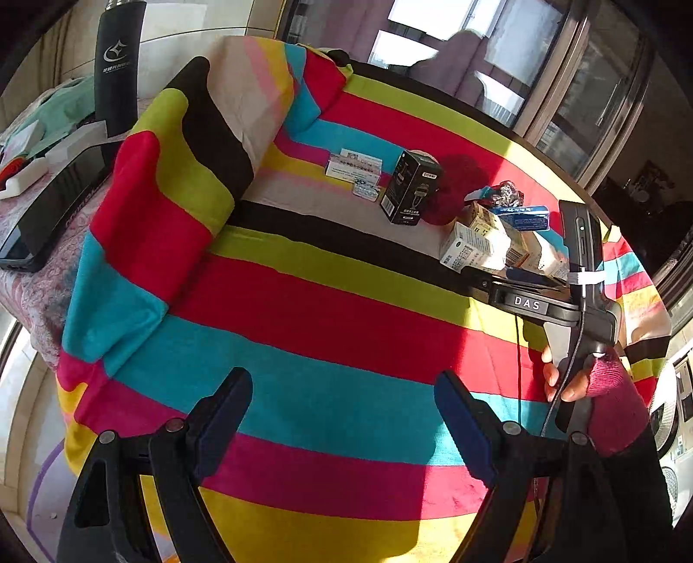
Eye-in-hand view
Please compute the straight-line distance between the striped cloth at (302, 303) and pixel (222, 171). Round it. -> 13 cm.
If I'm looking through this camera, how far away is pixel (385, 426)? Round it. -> 16 cm.
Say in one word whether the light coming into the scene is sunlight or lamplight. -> Sunlight
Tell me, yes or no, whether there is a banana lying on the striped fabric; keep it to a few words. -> No, there's no banana.
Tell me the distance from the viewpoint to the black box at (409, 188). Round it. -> 27 cm.
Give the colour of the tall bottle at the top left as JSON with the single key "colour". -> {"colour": "black"}
